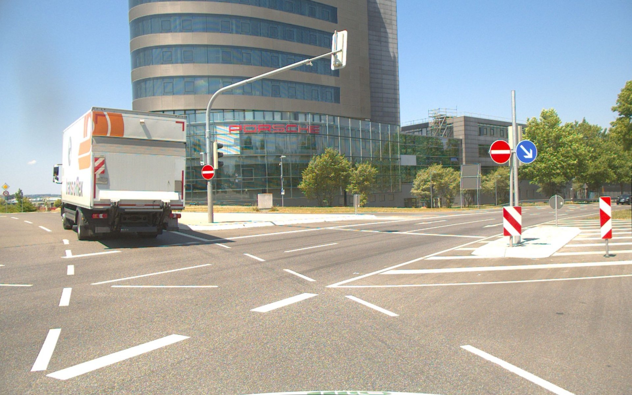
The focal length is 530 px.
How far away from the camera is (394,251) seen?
14.7m

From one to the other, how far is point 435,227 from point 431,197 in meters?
46.2

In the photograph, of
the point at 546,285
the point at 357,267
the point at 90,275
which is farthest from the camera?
the point at 357,267

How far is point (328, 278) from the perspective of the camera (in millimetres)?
9927

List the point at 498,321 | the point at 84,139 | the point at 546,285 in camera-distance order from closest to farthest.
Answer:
the point at 498,321 → the point at 546,285 → the point at 84,139

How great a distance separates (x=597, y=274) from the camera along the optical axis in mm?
10342

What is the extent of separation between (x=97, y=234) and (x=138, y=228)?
1902 millimetres

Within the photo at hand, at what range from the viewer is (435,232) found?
71.0 ft

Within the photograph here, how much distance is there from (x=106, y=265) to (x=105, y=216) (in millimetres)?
4925

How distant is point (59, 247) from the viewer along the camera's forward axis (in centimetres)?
1475

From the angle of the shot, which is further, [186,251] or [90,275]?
[186,251]

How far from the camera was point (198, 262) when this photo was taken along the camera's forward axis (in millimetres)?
12112

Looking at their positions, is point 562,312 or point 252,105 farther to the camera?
point 252,105

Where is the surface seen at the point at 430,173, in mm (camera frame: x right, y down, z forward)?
(14009, -2599, 68489)

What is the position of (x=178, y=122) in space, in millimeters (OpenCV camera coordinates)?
(-3967, -1894, 14768)

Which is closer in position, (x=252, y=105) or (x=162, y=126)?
(x=162, y=126)

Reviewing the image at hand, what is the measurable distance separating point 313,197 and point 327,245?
3645 centimetres

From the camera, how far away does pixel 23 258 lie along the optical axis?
12566mm

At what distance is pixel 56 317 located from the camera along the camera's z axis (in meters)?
6.78

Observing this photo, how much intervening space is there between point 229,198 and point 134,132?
4113 cm

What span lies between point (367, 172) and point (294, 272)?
45.3 meters

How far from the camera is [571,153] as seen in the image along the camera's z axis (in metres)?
79.1

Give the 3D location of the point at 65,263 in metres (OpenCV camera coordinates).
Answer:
(-5.65, 1.45, 11.72)
